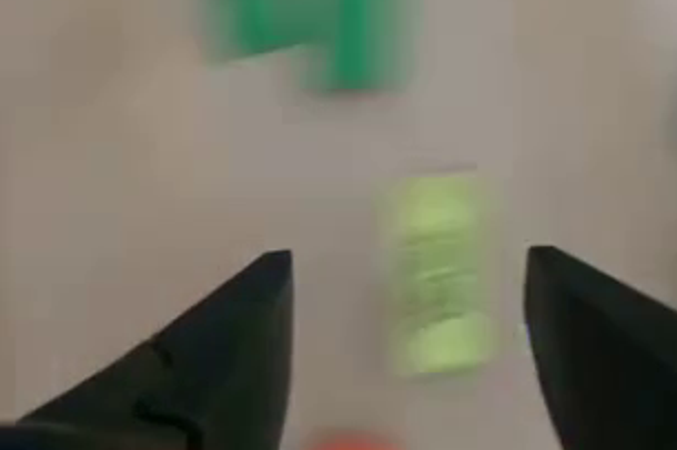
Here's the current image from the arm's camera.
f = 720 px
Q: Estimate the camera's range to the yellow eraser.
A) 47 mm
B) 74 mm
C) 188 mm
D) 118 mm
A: C
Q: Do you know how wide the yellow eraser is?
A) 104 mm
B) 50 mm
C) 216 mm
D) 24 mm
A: D
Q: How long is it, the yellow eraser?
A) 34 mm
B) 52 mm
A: B
